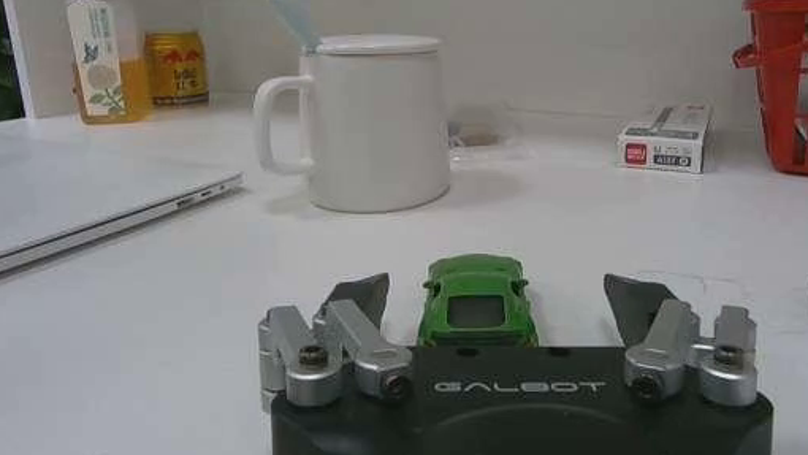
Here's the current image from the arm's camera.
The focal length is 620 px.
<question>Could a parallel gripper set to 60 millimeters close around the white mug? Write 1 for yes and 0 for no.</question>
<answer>0</answer>
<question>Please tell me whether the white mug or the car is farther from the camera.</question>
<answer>white mug</answer>
